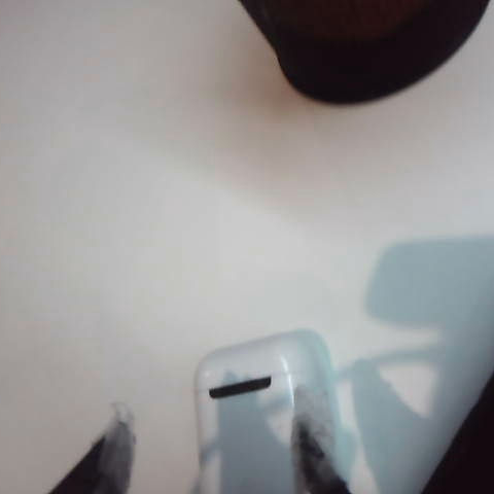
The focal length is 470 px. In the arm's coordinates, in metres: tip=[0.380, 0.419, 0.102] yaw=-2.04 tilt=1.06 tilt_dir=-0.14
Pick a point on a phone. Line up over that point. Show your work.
Phone: at (254, 427)
Going straight down, the gripper lands at: (294, 436)
Offset right in the picture ≈ -0.013 m
Offset up in the picture ≈ 0.003 m
Picture right, in the arm's axes = (cos(yaw), sin(yaw)) = (cos(-2.04), sin(-2.04)) = (-0.452, -0.892)
Picture up, in the arm's axes = (-sin(yaw), cos(yaw)) = (0.892, -0.452)
Move = offset right · picture right + offset up · picture up = -0.013 · (-0.452, -0.892) + 0.003 · (0.892, -0.452) = (0.009, 0.010) m
New position = tip + move = (0.380, 0.419) + (0.009, 0.010) = (0.389, 0.429) m
Distance to move = √(0.009² + 0.010²) = 0.013 m
Lined up before moving (within 0.02 m)? 0.013 < 0.02, so yes
